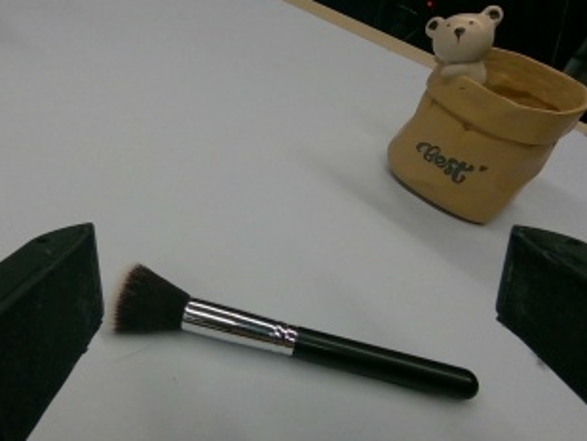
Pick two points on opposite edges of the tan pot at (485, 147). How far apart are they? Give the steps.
Actual span ≈ 9.9 cm
Edge pixels: (402, 184), (521, 56)
Span in pixels = √((521 - 402)² + (184 - 56)²) = 175 px
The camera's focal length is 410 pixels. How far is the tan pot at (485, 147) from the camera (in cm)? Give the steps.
Distance = focal length × actual span / span in pixels = 410 × 9.9 / 175 = 23.2 cm
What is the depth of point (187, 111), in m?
0.297
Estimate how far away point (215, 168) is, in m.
0.254
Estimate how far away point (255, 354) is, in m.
0.167
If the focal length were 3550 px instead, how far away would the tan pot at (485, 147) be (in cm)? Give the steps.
Distance = focal length × actual span / span in pixels = 3550 × 9.9 / 175 = 200.8 cm
